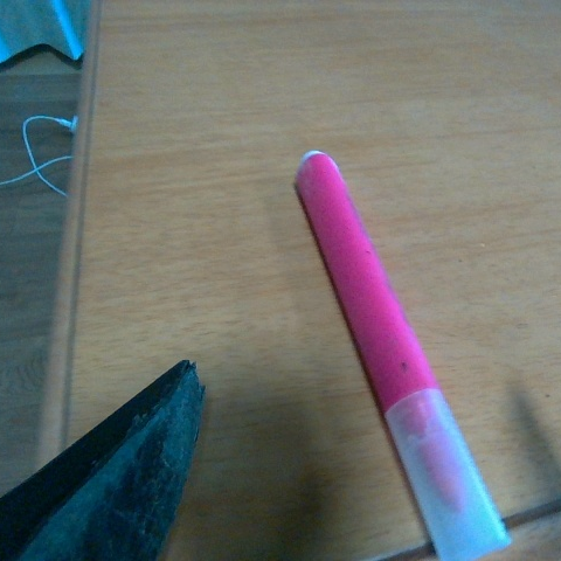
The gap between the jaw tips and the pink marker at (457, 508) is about 31 mm.
